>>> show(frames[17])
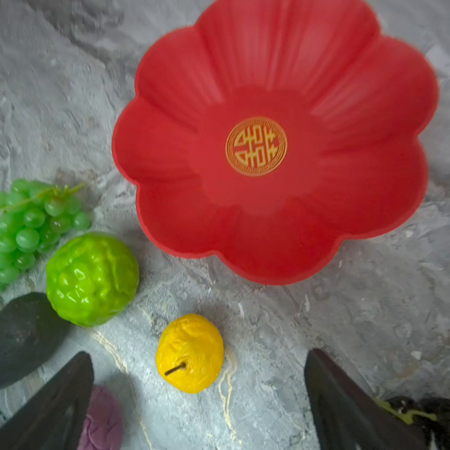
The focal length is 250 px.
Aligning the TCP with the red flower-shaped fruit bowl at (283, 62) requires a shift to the right.
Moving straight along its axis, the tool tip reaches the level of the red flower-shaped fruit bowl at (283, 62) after 22.7 cm.
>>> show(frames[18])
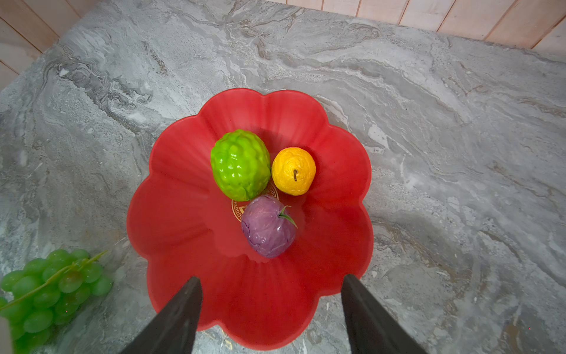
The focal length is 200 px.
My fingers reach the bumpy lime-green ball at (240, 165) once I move 2.6 cm left, 0.7 cm up and 11.6 cm forward.
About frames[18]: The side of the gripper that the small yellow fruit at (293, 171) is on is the right.
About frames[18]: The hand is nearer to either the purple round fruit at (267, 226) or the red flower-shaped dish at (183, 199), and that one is the purple round fruit.
